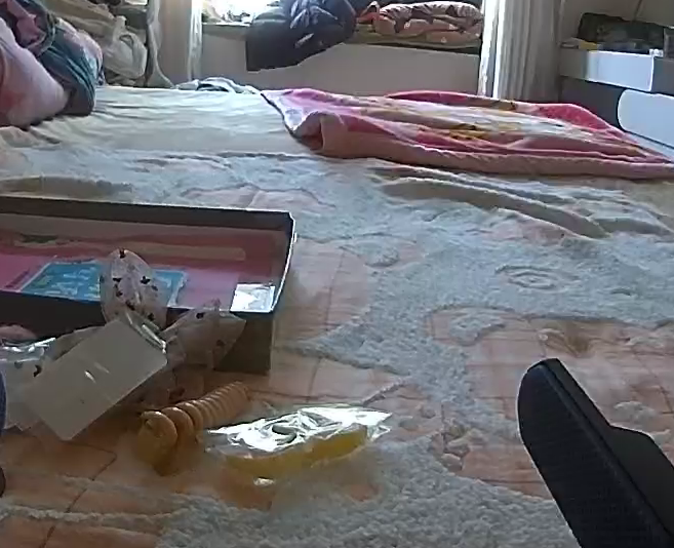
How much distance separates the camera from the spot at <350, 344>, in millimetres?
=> 419 millimetres
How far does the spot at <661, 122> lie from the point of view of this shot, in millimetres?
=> 2096 millimetres
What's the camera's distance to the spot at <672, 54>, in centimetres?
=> 231.0 centimetres
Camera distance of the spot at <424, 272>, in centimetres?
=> 55.4 centimetres
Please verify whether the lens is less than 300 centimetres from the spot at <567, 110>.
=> Yep
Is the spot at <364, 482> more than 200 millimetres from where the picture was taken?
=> Yep
